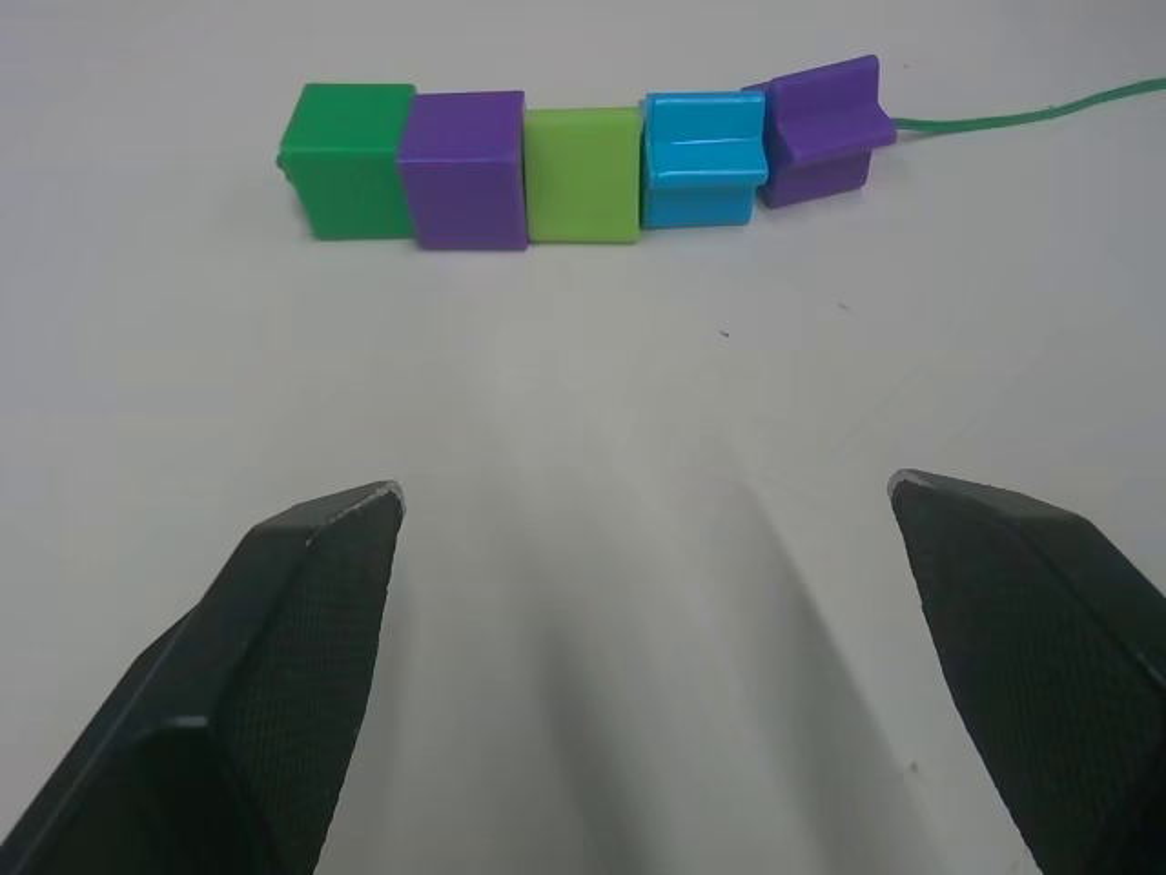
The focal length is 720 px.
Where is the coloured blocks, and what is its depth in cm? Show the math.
Position in the image: (583, 154)
Opposite edges: (582, 108), (582, 243)
Size in the image = 243 - 108 = 135 px
Actual size ≈ 3.5 cm
Depth = focal length · actual size / size in the image = 720 · 3.5 / 135 = 18.7 cm
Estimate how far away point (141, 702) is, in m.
0.057
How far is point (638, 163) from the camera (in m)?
0.184
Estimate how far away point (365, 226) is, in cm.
19.5
